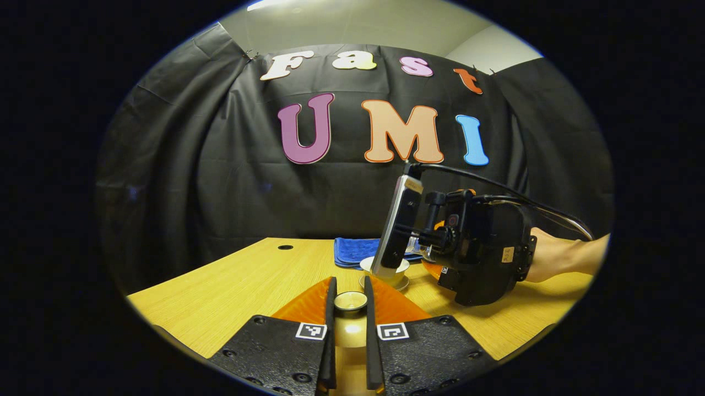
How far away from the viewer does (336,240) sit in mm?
521

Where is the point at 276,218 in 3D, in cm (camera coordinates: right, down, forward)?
(-30.6, 7.4, 67.6)

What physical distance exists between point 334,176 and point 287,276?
0.449 m

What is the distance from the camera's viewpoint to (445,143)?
0.659m

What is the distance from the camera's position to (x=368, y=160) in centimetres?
65.5

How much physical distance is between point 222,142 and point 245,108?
22.5 centimetres

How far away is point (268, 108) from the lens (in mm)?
643

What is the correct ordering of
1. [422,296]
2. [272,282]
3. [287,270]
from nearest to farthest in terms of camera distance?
[422,296], [272,282], [287,270]

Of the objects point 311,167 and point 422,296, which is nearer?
point 422,296

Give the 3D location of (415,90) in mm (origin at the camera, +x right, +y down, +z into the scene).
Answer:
(312, -622, 656)

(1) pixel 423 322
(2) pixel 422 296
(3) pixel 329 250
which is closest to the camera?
(1) pixel 423 322

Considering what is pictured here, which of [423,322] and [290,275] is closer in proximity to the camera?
[423,322]

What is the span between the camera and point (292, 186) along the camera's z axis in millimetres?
671

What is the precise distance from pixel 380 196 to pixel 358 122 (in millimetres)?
353

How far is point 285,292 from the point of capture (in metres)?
0.254

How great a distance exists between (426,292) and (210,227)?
76.8 centimetres

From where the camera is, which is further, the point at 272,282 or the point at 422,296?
the point at 272,282

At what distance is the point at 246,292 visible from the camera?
230mm

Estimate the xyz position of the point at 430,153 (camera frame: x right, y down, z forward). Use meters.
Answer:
(0.332, -0.231, 0.659)

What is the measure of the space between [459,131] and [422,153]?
0.267 m

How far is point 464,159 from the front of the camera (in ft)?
2.159

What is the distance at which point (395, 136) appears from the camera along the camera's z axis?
2.135 ft

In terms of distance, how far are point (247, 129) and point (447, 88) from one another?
103.8 cm
